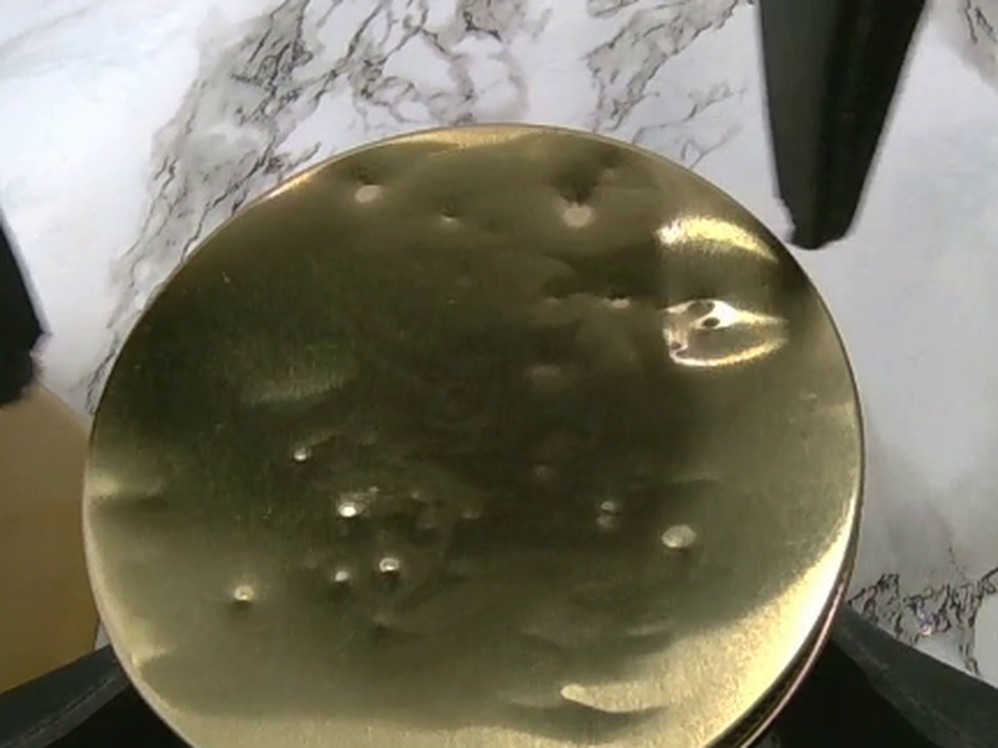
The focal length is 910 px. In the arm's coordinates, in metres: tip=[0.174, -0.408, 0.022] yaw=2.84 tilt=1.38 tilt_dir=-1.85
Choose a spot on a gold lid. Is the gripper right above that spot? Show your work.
Gold lid: at (473, 480)
Where the gripper would land: (525, 593)
Gap right in the picture ~ 0.004 m
Gap up in the picture ~ -0.011 m, ignoring height (the point only appears above the landing spot because of the viewpoint)
Picture right, in the arm's axes = (cos(yaw), sin(yaw)) = (cos(2.84), sin(2.84)) = (-0.955, 0.297)
Picture up, in the arm's axes = (-sin(yaw), cos(yaw)) = (-0.297, -0.955)
Move = gap right * picture right + gap up * picture up = 0.004 * (-0.955, 0.297) + (-0.011) * (-0.297, -0.955) = (-0.001, 0.012) m
New position = tip + move = (0.174, -0.408) + (-0.001, 0.012) = (0.173, -0.396) m
Distance to move = sqrt((-0.001)**2 + 0.012**2) = 0.012 m
Lined up (within 0.02 m)? 0.012 < 0.02, so yes
